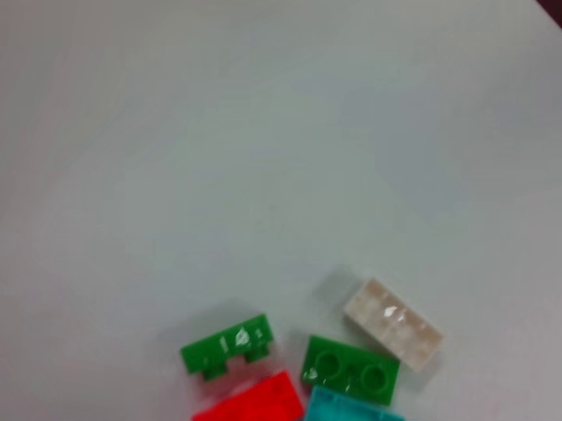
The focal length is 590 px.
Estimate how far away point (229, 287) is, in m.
0.220
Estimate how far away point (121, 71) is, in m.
0.238
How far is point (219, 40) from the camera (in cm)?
23.7
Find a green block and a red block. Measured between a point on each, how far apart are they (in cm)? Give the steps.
Green block: pixel (359, 373), depth ≈ 20.1 cm
Red block: pixel (244, 419), depth ≈ 19.6 cm
Gap across the image ≈ 4.1 cm
Depth gap = 20.1 − 19.6 = 0.5 cm
Total distance = √(gap across the image² + depth gap²) = √(4.1² + 0.5²) = 4.1 cm
